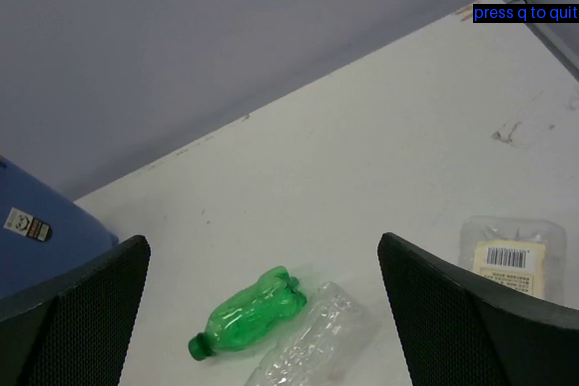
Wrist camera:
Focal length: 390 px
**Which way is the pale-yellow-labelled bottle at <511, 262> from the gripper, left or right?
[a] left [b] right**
b

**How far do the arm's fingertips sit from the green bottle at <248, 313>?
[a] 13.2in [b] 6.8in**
a

